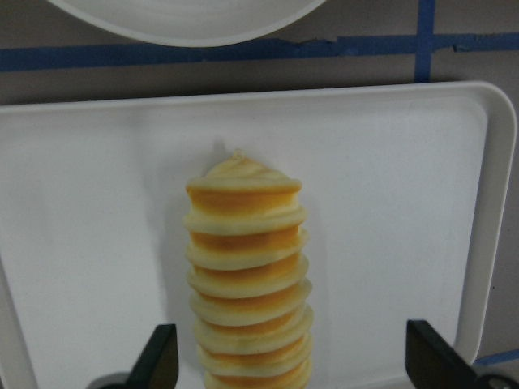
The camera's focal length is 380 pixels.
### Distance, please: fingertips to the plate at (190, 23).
14.2 cm

